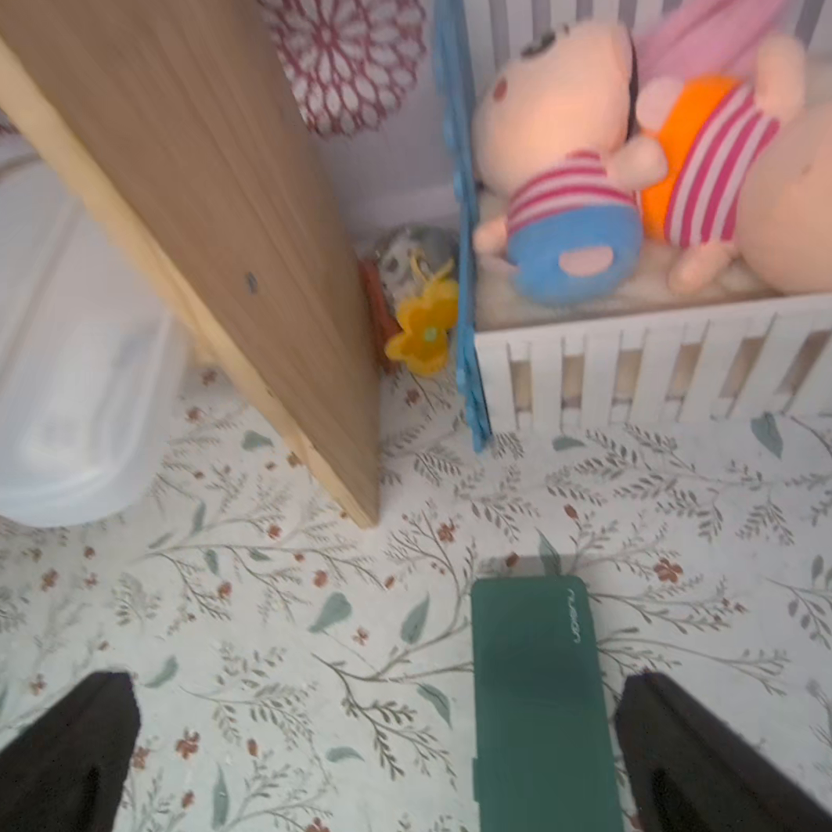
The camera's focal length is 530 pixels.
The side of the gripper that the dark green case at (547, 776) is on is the right.
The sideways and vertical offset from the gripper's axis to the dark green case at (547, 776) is 3.6 inches right and 8.0 inches down.
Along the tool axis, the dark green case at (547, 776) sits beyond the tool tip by 4.2 inches.
